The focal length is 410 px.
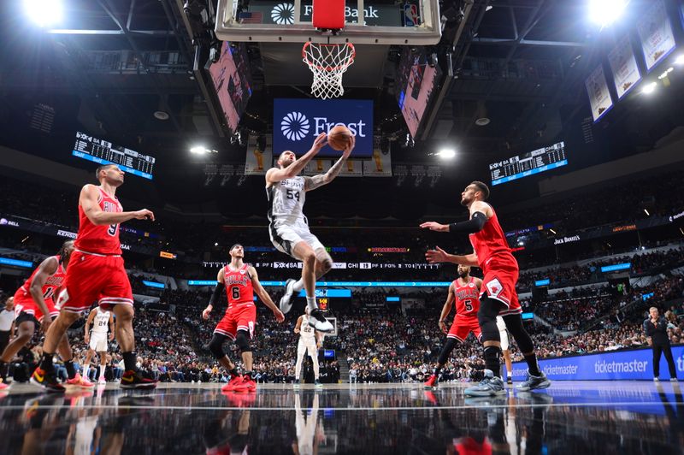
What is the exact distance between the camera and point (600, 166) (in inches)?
1060

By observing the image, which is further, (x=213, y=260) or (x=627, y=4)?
(x=213, y=260)

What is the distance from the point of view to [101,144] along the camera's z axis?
20094mm

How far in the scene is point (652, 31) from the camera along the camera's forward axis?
9016mm

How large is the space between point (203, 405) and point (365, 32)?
5.14 metres

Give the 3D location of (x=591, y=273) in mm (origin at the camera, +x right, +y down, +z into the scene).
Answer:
(16221, 2977, 26812)

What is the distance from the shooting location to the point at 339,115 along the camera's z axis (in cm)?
1379

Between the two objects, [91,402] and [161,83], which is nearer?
[91,402]

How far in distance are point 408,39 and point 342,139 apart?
250 cm

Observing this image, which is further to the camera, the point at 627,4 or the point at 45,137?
the point at 45,137

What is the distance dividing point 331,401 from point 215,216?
31861 millimetres

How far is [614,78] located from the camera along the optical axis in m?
10.8

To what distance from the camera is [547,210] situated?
1194 inches

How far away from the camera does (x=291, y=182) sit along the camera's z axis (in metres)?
4.84

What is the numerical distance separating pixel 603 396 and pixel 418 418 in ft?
8.18

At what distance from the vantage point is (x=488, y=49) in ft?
49.2

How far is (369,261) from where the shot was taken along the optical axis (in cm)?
3341

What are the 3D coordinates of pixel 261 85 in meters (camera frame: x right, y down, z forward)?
(-3.19, -5.62, 16.25)

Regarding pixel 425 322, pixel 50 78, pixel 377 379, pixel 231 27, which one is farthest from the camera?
pixel 425 322

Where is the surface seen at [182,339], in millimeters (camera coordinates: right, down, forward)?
(-9592, 6763, 24781)

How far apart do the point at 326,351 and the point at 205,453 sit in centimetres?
2465

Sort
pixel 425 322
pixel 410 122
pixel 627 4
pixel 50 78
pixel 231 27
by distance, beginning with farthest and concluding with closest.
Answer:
pixel 425 322 → pixel 50 78 → pixel 410 122 → pixel 627 4 → pixel 231 27

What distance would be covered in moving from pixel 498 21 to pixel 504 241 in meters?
11.7
